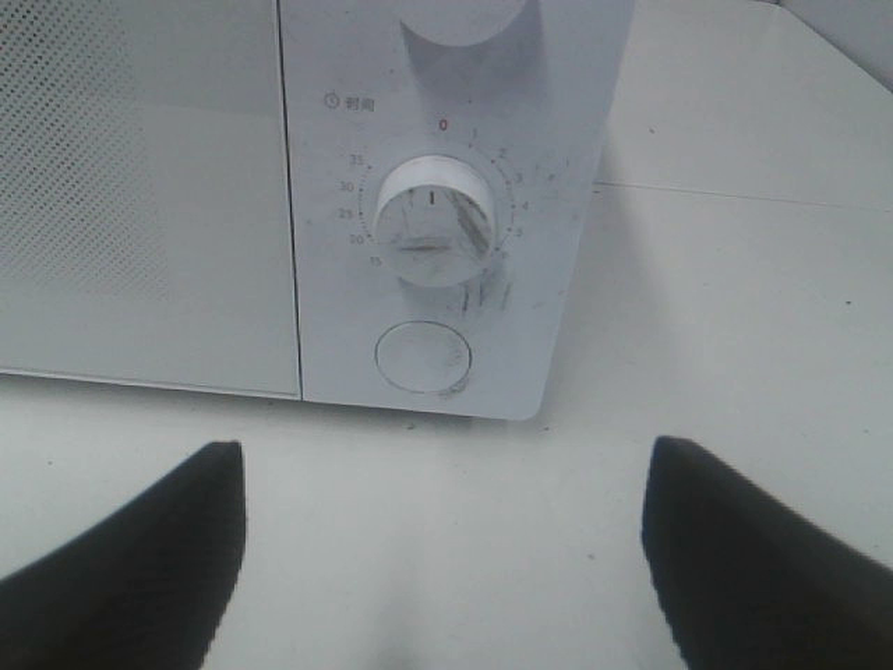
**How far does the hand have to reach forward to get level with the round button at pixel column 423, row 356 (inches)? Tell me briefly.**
Approximately 5.2 in.

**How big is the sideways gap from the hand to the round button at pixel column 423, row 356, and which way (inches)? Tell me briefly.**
About 0.2 in left.

